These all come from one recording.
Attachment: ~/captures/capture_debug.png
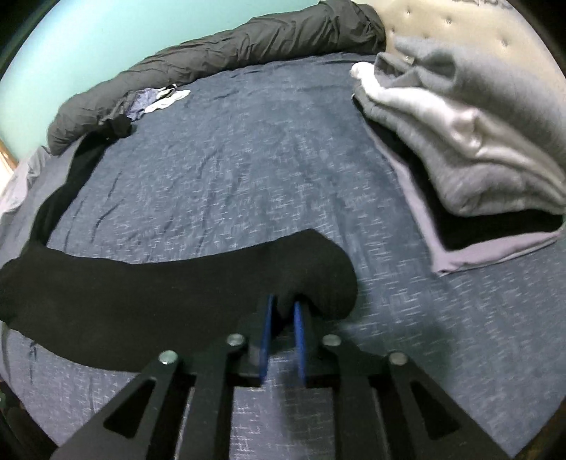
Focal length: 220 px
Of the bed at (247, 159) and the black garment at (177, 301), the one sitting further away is the bed.
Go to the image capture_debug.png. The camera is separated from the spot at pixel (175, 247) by 24.2 cm.
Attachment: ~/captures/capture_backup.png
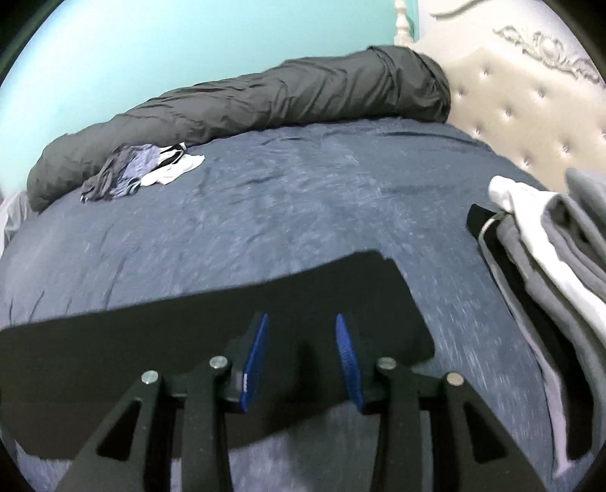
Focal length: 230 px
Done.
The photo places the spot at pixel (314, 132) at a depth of 54.2 cm.
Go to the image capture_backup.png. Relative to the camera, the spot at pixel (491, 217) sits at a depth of 22.0 cm.
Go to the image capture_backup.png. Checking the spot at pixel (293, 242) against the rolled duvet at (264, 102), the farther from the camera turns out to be the rolled duvet at (264, 102).
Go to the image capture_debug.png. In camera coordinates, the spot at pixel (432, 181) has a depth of 13.3 cm.
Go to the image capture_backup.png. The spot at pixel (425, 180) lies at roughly 35.8 cm from the camera.
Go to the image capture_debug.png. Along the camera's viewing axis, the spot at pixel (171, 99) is 55.0 cm out.
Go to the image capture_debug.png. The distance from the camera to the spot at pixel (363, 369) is 6.2 cm.
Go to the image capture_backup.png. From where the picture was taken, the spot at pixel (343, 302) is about 19.4 cm away.
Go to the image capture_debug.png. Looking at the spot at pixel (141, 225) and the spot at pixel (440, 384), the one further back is the spot at pixel (141, 225).
